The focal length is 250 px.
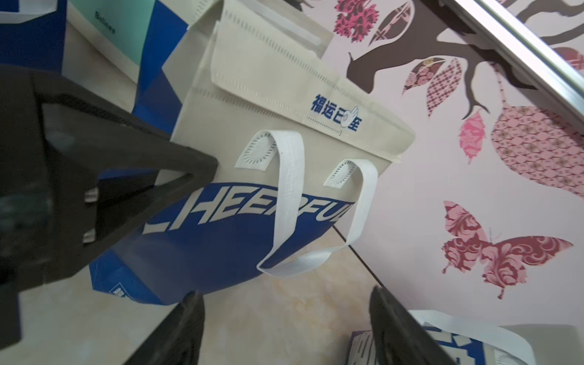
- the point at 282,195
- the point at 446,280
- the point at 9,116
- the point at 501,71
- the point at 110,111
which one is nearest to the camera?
the point at 9,116

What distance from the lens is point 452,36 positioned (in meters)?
0.388

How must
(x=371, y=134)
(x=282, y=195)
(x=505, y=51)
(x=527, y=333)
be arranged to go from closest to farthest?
1. (x=282, y=195)
2. (x=371, y=134)
3. (x=527, y=333)
4. (x=505, y=51)

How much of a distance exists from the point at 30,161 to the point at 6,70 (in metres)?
0.048

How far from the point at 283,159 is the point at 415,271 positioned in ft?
1.687

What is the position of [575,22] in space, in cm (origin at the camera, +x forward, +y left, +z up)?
(32.2, -37.3, 19.8)

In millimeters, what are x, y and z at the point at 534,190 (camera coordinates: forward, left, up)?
(411, -389, -10)

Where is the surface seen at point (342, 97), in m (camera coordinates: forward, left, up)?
(0.167, -0.034, 0.055)

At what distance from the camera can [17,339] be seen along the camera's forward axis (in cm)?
8.2

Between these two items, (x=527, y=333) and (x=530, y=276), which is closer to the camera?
(x=527, y=333)

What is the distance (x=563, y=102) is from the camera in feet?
1.121

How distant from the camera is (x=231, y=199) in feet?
0.600

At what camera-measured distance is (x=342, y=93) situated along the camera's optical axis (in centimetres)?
16.5

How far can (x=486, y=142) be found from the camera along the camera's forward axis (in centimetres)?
41.9

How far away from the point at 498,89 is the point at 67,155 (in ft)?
1.700

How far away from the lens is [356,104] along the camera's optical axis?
0.179m

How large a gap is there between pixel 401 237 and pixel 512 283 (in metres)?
0.189

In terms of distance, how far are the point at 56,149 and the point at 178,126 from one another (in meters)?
0.055

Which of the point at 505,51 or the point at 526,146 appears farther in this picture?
the point at 526,146

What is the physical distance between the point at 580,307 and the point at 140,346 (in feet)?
2.127

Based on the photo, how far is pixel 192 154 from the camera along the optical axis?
0.434 ft

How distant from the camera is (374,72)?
1.508ft

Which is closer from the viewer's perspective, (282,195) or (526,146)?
(282,195)
